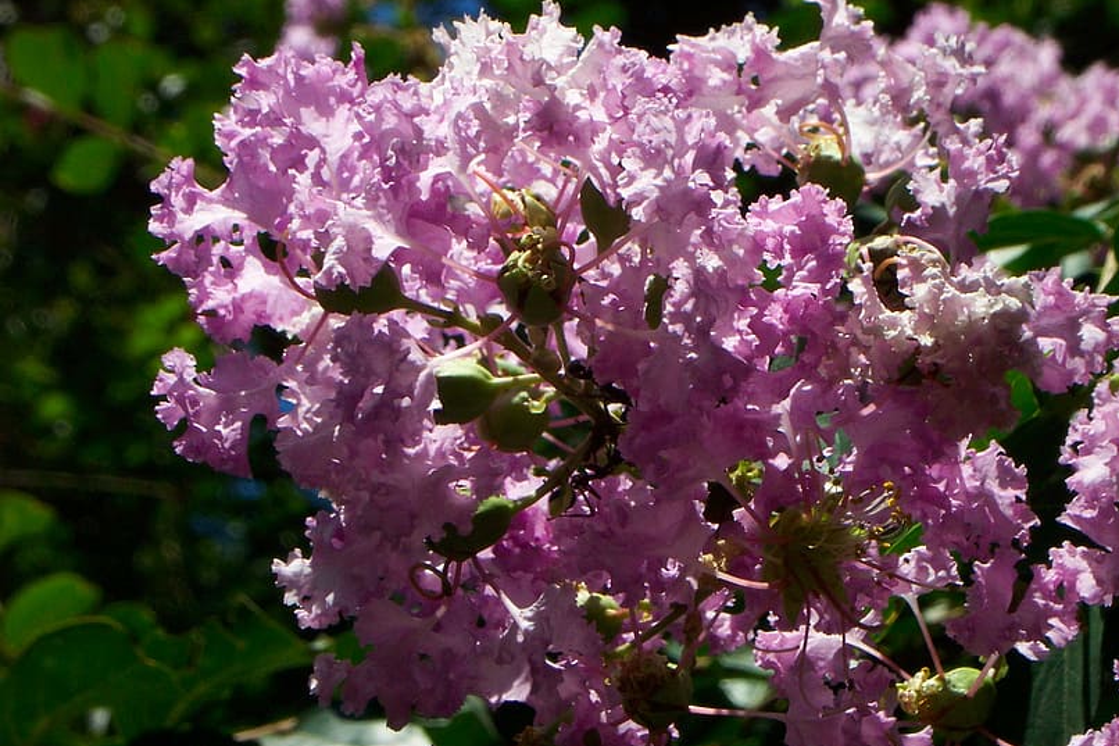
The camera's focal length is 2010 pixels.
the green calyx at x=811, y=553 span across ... 0.3 inches
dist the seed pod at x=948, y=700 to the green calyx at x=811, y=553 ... 0.9 inches
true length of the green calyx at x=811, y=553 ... 0.5 inches
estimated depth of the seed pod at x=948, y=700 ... 7.9 inches
